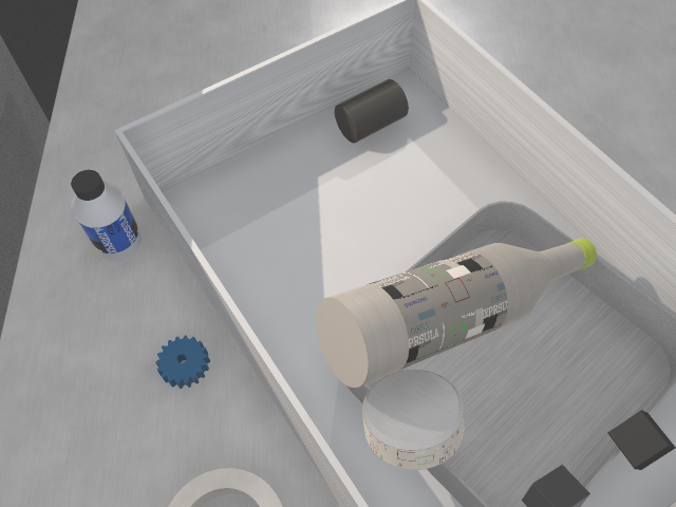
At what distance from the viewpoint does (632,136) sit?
839mm

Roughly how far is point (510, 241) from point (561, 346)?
0.135 m

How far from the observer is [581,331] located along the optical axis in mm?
693

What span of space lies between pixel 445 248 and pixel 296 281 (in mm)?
167

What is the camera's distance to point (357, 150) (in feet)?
2.730

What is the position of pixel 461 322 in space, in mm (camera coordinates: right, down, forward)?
(102, 57, 550)

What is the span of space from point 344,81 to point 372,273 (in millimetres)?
268

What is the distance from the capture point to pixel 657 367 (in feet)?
2.198

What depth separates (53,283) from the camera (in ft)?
2.434

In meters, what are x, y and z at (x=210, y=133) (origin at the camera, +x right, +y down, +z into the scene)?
(-0.150, -0.141, 0.778)

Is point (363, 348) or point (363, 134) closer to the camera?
point (363, 348)

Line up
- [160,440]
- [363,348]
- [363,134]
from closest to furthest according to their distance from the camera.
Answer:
[363,348] < [160,440] < [363,134]

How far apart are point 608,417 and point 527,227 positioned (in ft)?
0.708

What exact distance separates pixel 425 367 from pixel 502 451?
4.29 inches

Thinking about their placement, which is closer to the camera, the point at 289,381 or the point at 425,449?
the point at 425,449

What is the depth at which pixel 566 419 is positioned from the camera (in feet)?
2.111

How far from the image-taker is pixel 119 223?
71.2 cm

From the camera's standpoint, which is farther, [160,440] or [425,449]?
[160,440]

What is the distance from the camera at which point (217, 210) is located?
0.787m

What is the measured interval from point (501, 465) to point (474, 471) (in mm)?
26

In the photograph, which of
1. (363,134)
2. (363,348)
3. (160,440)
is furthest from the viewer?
(363,134)

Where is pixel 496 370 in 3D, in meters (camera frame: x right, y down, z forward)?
(0.161, 0.118, 0.672)

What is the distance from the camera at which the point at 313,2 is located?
3.246ft
